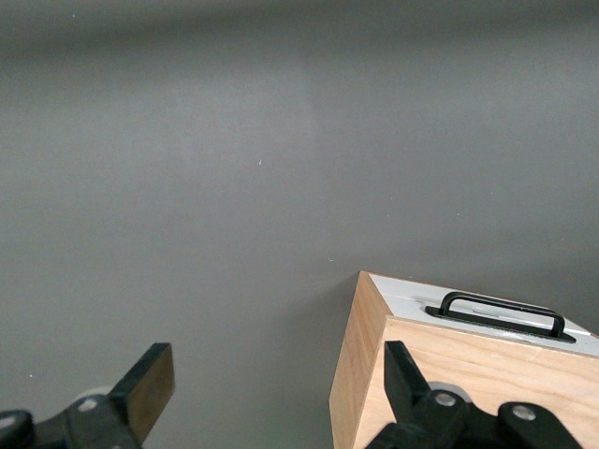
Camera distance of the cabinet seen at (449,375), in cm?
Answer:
Looks like 43.6 cm.
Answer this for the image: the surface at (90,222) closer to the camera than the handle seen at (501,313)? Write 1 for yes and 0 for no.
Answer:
0
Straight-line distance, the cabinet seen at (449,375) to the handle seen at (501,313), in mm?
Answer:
Best guess: 129 mm.
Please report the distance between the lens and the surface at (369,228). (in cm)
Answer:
Estimated at 62.5 cm.
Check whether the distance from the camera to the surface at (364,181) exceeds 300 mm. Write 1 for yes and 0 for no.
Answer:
1
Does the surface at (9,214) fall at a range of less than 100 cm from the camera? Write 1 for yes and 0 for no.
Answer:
1
